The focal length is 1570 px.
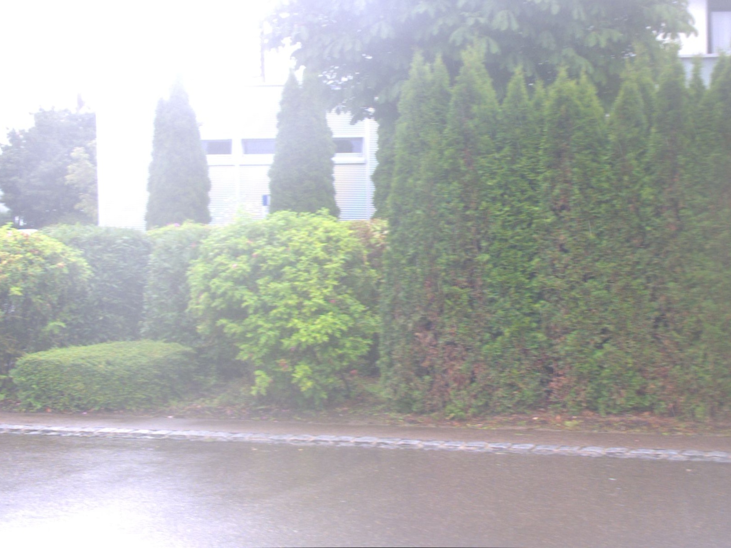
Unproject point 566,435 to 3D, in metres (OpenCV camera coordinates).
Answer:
(1.60, 1.28, 12.46)

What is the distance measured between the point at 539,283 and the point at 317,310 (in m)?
1.94

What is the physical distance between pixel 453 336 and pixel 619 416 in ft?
4.95

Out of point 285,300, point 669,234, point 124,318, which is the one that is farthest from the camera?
point 124,318

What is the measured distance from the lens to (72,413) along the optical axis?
46.4ft

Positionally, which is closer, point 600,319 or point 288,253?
point 600,319

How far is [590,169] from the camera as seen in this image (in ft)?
40.8

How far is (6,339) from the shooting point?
14.6 m

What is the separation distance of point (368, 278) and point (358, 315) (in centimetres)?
50

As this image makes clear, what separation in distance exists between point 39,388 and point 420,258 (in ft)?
12.8

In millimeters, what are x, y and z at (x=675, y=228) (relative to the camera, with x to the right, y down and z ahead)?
(2419, -353, 12168)

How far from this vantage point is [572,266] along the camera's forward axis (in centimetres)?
1248

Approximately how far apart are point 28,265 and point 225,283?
2401 millimetres

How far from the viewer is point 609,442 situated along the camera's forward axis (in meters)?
12.2

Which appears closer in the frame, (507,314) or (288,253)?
(507,314)

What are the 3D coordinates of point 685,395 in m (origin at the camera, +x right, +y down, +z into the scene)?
(2.50, 0.95, 12.22)

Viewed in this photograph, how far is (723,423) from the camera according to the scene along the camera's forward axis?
12.1 metres

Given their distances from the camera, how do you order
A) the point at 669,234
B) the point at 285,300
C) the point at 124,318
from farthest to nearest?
the point at 124,318
the point at 285,300
the point at 669,234

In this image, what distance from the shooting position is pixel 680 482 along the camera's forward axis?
12.2 m

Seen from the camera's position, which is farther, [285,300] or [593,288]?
[285,300]

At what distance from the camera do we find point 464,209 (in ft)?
41.9

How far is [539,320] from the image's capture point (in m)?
12.6

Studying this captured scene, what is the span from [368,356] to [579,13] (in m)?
5.11
